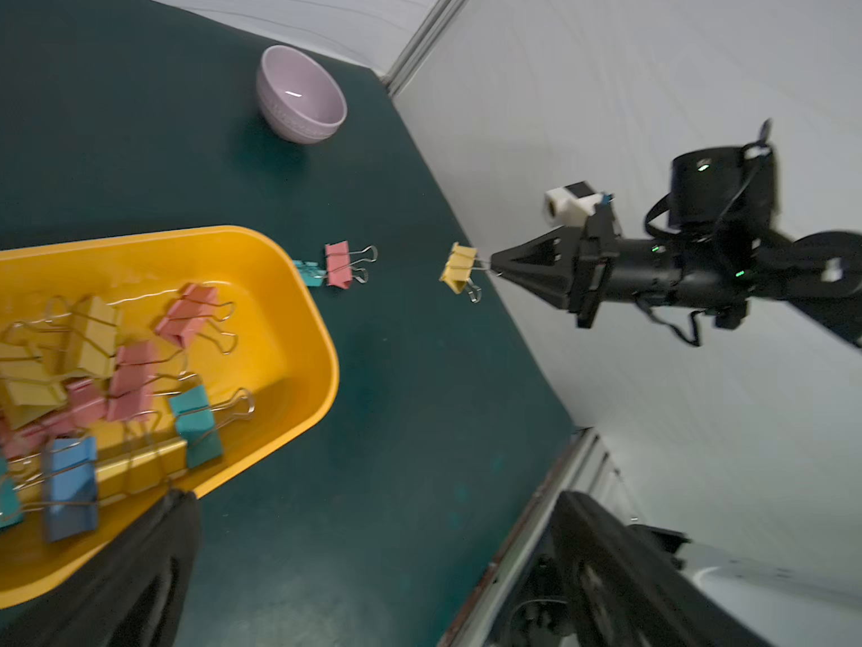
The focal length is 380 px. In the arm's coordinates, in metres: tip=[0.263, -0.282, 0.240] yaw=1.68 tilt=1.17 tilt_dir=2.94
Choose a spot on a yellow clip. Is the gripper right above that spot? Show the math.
Yellow clip: pixel (28, 392)
Going straight down, the gripper lands at: (173, 553)
Gap right in the picture ≈ -0.104 m
Gap up in the picture ≈ 0.070 m
Picture right, in the arm's axes = (cos(yaw), sin(yaw)) = (cos(1.68), sin(1.68)) = (-0.109, 0.994)
Picture up, in the arm's axes = (-sin(yaw), cos(yaw)) = (-0.994, -0.109)
Move = gap right · picture right + gap up · picture up = -0.104 · (-0.109, 0.994) + 0.070 · (-0.994, -0.109) = (-0.058, -0.111) m
New position = tip + move = (0.263, -0.282) + (-0.058, -0.111) = (0.205, -0.393) m
Distance to move = √((-0.058)² + (-0.111)²) = 0.125 m
Lined up (within 0.02 m)? 0.125 ≥ 0.02, so no
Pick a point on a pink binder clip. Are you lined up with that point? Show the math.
Pink binder clip: pixel (343, 269)
Going straight down, the gripper lands at: (173, 553)
Gap right in the picture ≈ 0.105 m
Gap up in the picture ≈ 0.261 m
Picture right, in the arm's axes = (cos(yaw), sin(yaw)) = (cos(1.68), sin(1.68)) = (-0.109, 0.994)
Picture up, in the arm's axes = (-sin(yaw), cos(yaw)) = (-0.994, -0.109)
Move = gap right · picture right + gap up · picture up = 0.105 · (-0.109, 0.994) + 0.261 · (-0.994, -0.109) = (-0.271, 0.076) m
New position = tip + move = (0.263, -0.282) + (-0.271, 0.076) = (-0.008, -0.206) m
Distance to move = √((-0.271)² + 0.076²) = 0.281 m
Lined up (within 0.02 m)? 0.281 ≥ 0.02, so no
